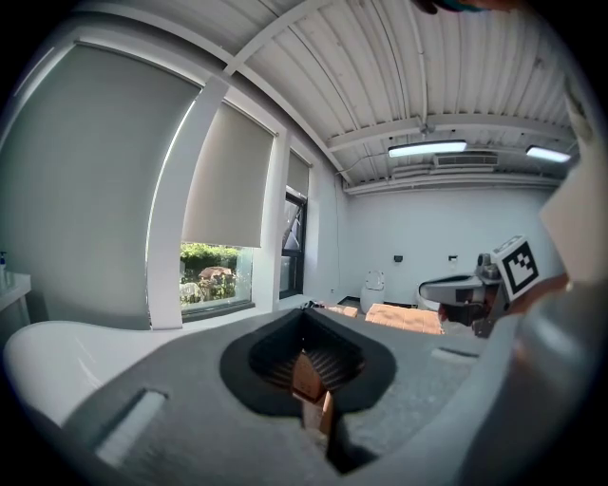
What's the depth to the surface at (338, 106)? Report lengths in cm. No need to be exact. Number only.
Answer:
144
From the surface at (404, 202), how far is the surface at (407, 273)? Report lengths in cm. No need to be exact. Number only.
Answer:
156
Identify whichever of the surface at (407, 273) and the surface at (277, 231) lies farther from the camera.
Answer:
surface at (407, 273)
How much distance separates the camera from the surface at (404, 202)? Report lengths in cm. No need to be exact. Number only.
Answer:
279
